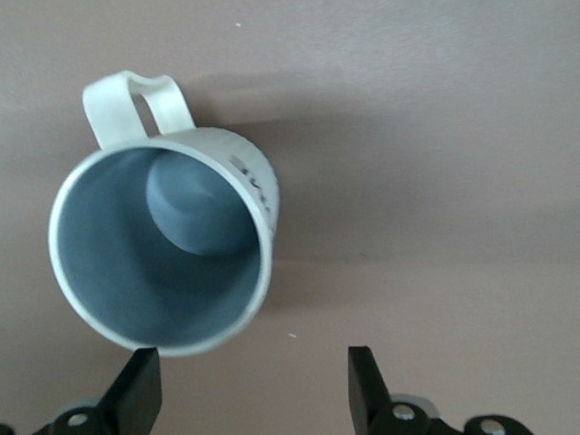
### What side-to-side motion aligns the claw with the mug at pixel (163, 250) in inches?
left by 2.2 inches

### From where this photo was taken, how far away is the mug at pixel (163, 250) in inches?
roughly 10.1 inches

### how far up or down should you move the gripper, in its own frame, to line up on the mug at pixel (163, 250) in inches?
up by 0.7 inches

